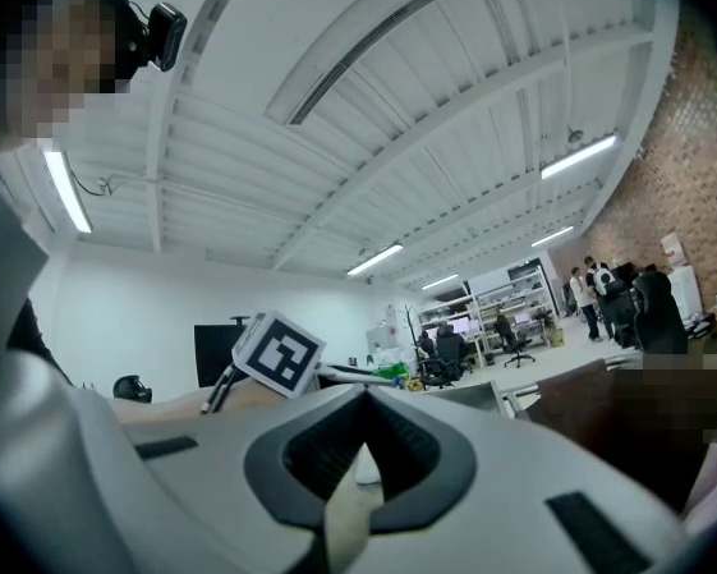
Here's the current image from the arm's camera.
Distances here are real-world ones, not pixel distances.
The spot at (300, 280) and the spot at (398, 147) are 2.83 metres apart.
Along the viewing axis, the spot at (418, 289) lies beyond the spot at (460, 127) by 3.26 metres.
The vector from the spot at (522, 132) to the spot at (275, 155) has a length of 2.82 metres.
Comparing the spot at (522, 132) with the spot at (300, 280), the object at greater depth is the spot at (300, 280).
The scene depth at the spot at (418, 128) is 1.45 metres.
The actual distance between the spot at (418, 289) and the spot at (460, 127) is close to 3.72 metres.
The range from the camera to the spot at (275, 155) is 1.59 metres.
